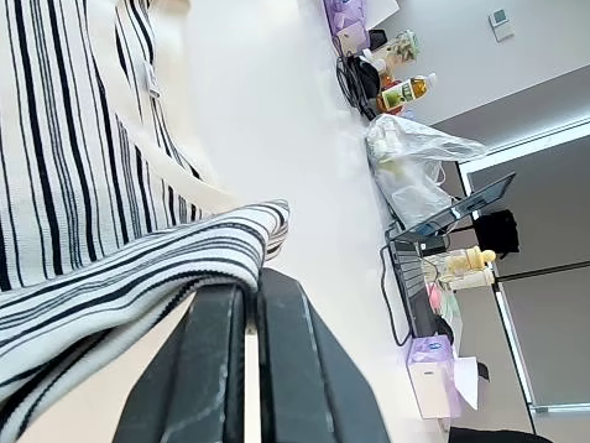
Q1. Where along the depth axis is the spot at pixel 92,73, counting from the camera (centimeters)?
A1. 18.0

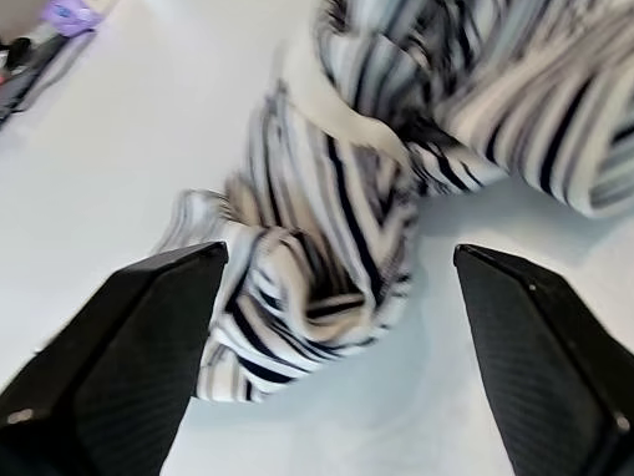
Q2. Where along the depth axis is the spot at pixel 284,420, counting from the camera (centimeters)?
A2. 15.0

